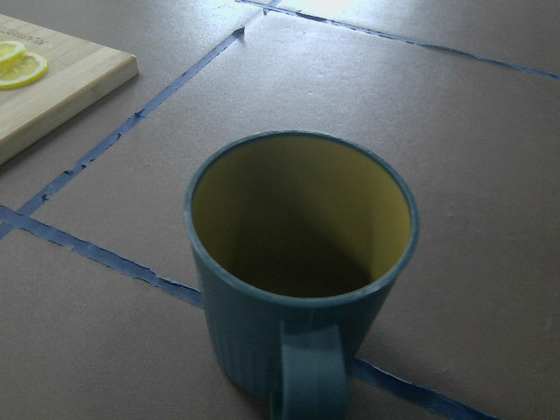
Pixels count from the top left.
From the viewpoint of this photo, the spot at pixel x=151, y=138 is 31.5cm away.
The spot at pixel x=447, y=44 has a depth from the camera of 46.5cm.
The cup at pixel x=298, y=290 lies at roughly 22.2cm from the camera.
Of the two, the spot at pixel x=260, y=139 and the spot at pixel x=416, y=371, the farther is the spot at pixel x=416, y=371.
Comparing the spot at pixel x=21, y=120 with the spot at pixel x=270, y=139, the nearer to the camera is the spot at pixel x=270, y=139.
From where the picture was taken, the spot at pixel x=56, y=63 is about 35.1cm away.
